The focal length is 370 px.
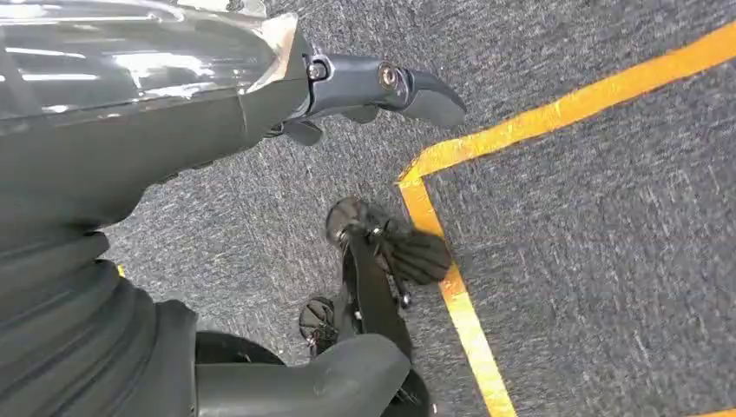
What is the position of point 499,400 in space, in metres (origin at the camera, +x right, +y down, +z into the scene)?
(0.206, 0.312, 0.607)

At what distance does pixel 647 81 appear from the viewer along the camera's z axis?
0.445 meters

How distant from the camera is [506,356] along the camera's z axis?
0.585 m

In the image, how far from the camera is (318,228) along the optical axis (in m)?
0.631

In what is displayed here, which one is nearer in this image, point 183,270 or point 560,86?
point 560,86

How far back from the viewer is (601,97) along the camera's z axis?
463mm

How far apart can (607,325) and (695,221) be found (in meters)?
0.179

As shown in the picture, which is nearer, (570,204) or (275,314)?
(570,204)

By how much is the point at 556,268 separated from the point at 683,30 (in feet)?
1.063

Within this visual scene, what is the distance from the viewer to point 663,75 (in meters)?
0.439

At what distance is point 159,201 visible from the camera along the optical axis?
0.723 meters

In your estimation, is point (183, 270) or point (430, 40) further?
point (183, 270)

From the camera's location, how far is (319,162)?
60.1 centimetres

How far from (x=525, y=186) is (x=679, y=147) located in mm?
182

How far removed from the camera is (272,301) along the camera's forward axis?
69.9 cm

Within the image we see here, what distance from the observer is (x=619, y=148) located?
18.55 inches

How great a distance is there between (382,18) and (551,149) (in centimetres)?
29.4

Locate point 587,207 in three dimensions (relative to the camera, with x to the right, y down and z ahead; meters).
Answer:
(0.287, -0.005, 0.499)

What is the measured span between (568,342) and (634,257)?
6.15 inches

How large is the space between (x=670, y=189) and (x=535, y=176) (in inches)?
6.38

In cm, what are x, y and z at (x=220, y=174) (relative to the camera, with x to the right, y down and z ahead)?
(-27.5, -6.5, 66.4)
